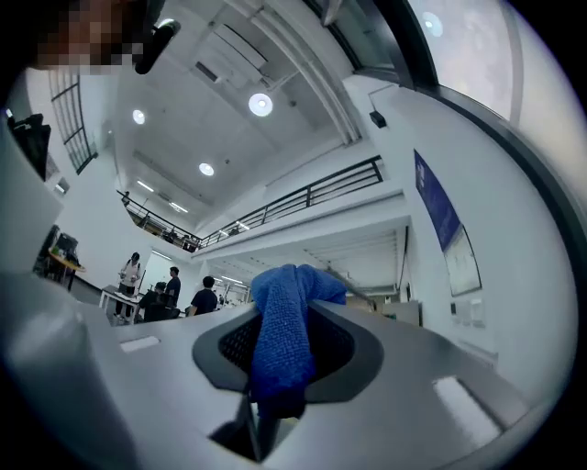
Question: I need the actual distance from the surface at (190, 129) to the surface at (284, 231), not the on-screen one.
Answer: Roughly 475.0cm

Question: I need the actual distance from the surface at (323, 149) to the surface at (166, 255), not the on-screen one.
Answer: Roughly 739.0cm

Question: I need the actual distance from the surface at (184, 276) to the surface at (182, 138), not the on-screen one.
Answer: Roughly 551.8cm

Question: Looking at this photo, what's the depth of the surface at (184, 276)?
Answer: Roughly 503.6cm

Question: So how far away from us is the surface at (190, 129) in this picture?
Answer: Roughly 329.8cm

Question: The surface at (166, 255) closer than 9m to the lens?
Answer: Yes

